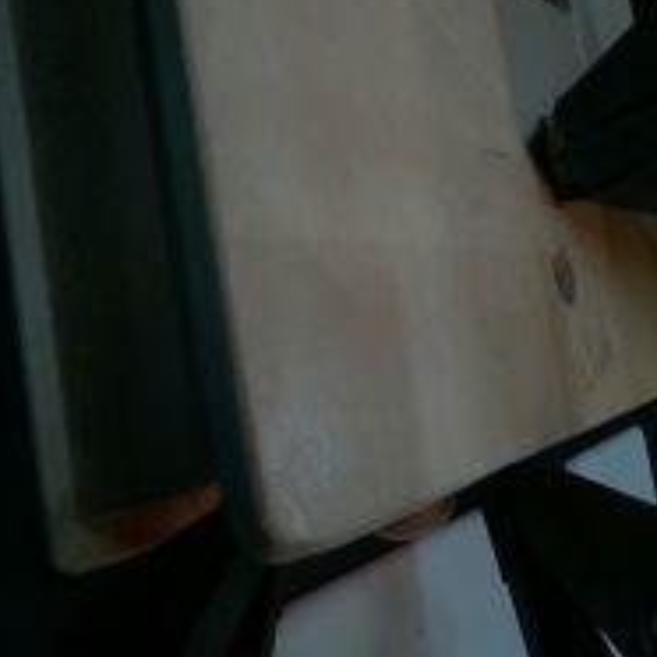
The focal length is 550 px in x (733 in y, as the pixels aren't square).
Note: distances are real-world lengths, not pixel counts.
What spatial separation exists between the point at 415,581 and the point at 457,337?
5.22 inches

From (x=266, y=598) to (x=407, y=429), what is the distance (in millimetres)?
57

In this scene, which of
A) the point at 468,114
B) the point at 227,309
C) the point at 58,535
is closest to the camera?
the point at 227,309

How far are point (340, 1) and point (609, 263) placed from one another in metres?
0.074

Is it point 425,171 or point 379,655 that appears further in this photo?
point 379,655

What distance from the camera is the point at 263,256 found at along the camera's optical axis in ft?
0.229

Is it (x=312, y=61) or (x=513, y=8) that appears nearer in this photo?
(x=312, y=61)

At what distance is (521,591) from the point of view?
4.45 inches

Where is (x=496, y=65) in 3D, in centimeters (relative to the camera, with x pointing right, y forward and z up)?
(3.2, 10.6, 3.8)

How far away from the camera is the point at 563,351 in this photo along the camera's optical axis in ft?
0.337

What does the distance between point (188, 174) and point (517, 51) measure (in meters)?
0.076

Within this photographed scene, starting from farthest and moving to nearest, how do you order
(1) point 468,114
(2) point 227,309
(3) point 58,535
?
(3) point 58,535 > (1) point 468,114 > (2) point 227,309

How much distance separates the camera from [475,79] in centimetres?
10.0

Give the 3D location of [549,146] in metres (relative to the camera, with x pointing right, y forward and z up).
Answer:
(0.045, 0.111, 0.028)

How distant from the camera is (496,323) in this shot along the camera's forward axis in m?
0.092

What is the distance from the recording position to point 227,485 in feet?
0.216

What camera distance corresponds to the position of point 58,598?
0.139 m

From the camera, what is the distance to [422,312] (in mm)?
83

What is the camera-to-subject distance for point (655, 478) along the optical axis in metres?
0.323

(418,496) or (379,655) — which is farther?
(379,655)

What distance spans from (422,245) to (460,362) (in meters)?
0.015

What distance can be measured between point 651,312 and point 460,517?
114mm

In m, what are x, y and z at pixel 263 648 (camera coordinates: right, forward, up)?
(-0.013, 0.111, -0.049)
